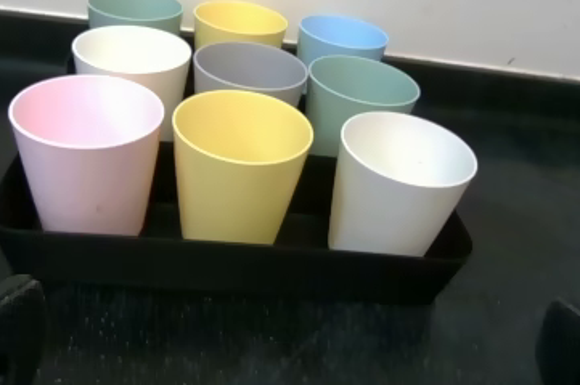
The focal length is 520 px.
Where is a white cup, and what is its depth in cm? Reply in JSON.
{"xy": [407, 162], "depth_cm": 30.4}
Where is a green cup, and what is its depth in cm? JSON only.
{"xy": [381, 82], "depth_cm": 37.5}
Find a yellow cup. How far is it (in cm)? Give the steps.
Location: (241, 133)
Edge pixels: (242, 92), (242, 241)
Span in the image = 241 - 92 = 149 px
True span ~ 8.4 cm
Depth = focal length * true span / span in the image = 520 * 8.4 / 149 = 29.3 cm
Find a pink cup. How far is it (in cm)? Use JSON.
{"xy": [85, 117], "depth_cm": 29.3}
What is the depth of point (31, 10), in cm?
46.7
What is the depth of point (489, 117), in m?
0.54
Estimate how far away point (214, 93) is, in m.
0.29
